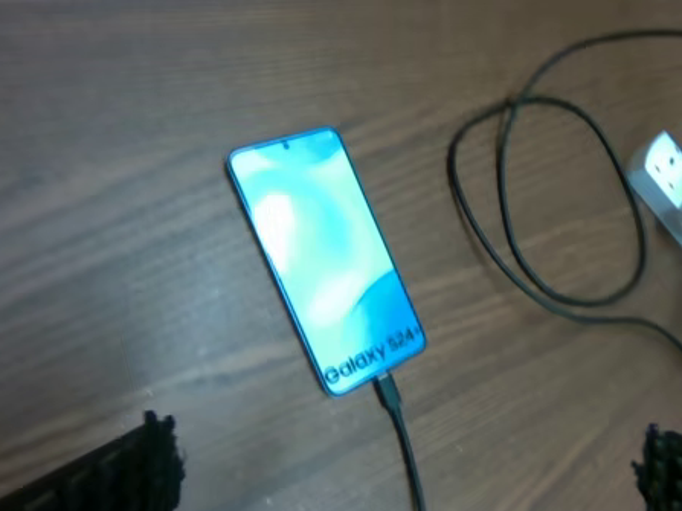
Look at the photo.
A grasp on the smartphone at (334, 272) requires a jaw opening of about seventy-three millimetres.
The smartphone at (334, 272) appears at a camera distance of three hundred six millimetres.
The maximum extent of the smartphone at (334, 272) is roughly one hundred fifty-five millimetres.
